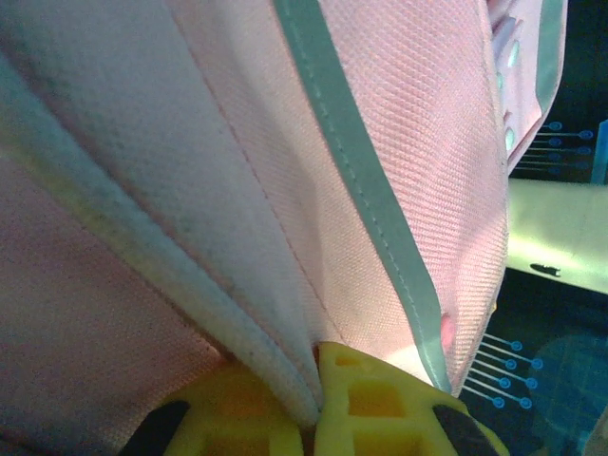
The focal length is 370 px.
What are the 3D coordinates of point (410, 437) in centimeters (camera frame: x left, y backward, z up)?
(-1.6, -5.6, -3.2)

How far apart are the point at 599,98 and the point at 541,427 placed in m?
0.532

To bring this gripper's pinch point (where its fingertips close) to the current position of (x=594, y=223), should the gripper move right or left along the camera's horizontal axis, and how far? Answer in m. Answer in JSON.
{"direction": "right", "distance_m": 0.393}

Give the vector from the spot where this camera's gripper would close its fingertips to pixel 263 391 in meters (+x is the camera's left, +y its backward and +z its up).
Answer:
(0.008, 0.030, 0.006)

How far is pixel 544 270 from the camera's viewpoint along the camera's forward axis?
55.1 cm

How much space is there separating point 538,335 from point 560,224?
0.938ft

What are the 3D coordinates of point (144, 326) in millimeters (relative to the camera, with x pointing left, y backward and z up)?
(26, -61, -16)

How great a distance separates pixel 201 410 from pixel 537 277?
0.843 meters

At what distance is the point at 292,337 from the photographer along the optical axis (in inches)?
2.57

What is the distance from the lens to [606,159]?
56.8cm

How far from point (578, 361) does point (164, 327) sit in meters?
0.806

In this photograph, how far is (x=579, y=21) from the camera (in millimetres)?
422

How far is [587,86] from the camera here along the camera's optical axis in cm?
48.4

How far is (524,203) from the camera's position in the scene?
1.818 ft

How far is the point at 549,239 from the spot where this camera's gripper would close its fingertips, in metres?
0.548

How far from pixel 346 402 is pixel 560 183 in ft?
2.021

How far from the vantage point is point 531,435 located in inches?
24.66

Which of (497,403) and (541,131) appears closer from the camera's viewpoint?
(541,131)

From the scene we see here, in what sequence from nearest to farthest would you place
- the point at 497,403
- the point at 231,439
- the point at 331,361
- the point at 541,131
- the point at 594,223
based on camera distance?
the point at 231,439
the point at 331,361
the point at 594,223
the point at 541,131
the point at 497,403

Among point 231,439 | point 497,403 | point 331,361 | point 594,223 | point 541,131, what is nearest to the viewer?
point 231,439

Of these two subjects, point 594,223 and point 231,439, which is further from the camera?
point 594,223

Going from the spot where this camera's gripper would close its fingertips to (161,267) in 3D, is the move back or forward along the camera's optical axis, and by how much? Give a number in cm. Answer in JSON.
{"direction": "back", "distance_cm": 4.5}

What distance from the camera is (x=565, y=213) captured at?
1.706 ft

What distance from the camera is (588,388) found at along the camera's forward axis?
0.622 m

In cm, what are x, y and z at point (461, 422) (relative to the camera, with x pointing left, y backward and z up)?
(-2.5, -5.7, -3.0)

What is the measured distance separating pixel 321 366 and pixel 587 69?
1.889ft

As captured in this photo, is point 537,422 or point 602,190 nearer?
point 602,190
